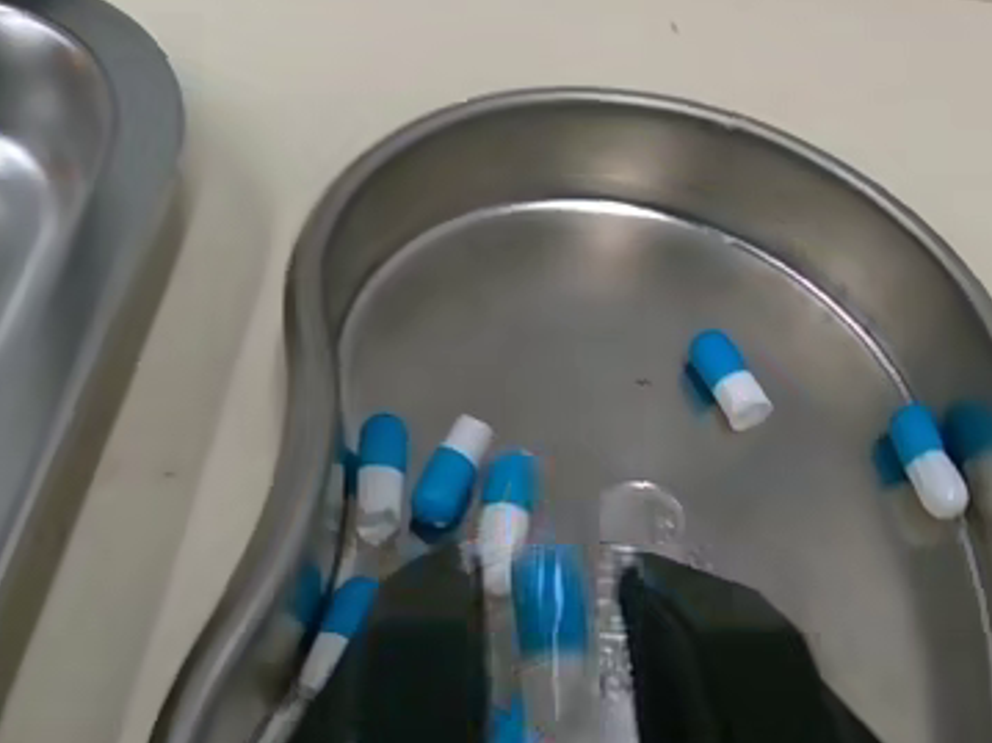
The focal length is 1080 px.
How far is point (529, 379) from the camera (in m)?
0.184
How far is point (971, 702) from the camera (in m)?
0.149
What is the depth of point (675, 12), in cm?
25.4
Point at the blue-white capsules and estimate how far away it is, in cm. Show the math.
Position in the image: (719, 379)
Opposite edges: (700, 336), (758, 423)
Apparent span = sqrt((758 - 700)^2 + (423 - 336)^2) = 105 px
Actual span: about 1.8 cm
Depth = focal length * actual span / apparent span = 1080 * 1.8 / 105 = 18.5 cm
